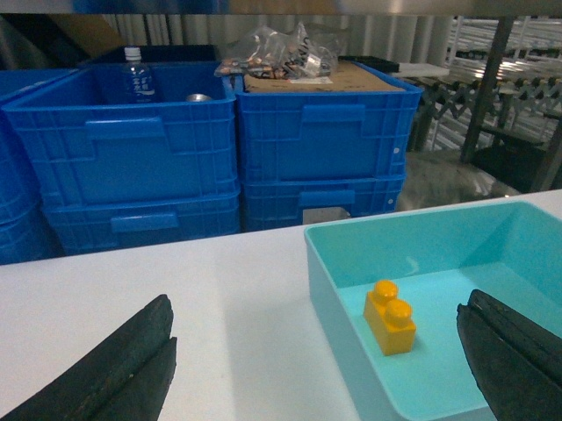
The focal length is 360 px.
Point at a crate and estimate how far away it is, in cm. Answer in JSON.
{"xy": [100, 149], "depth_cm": 52.2}
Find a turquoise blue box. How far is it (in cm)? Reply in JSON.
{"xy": [500, 249], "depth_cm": 51.2}
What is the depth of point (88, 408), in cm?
7.0
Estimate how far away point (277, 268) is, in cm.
51.1
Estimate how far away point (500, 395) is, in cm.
8.4
